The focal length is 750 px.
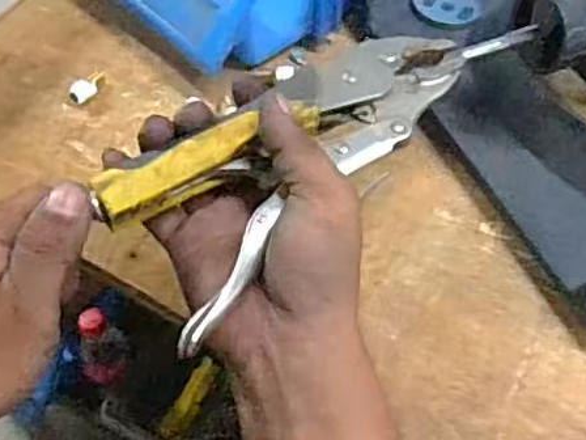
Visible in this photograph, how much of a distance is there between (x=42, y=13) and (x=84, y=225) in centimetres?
29.1

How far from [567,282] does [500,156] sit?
9.1 cm

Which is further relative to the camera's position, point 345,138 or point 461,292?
point 461,292

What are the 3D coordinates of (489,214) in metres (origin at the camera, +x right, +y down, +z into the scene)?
(0.118, -0.004, 0.445)

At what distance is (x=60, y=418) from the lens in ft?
3.994

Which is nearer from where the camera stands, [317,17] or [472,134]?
[472,134]

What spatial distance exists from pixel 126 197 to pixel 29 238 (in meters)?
0.043

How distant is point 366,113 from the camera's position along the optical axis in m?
0.367

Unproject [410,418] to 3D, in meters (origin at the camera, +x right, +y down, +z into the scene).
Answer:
(0.058, 0.097, 0.367)

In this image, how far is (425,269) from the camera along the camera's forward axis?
422 millimetres

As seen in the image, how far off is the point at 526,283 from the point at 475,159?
0.081m

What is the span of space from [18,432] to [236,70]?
0.905m

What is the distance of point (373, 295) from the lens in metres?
0.410

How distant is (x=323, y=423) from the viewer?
0.311 m

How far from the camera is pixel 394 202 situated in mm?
447

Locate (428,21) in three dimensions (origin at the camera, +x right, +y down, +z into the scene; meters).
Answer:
(0.097, -0.141, 0.532)

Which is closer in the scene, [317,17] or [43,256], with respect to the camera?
[43,256]

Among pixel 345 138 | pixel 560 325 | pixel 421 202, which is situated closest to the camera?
pixel 345 138

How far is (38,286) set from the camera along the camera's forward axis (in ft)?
0.980

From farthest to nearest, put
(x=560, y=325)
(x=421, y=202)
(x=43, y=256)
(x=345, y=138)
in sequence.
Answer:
(x=421, y=202), (x=560, y=325), (x=345, y=138), (x=43, y=256)

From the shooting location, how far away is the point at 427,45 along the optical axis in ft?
1.294

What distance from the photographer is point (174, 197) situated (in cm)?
33.7

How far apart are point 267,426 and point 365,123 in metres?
0.150
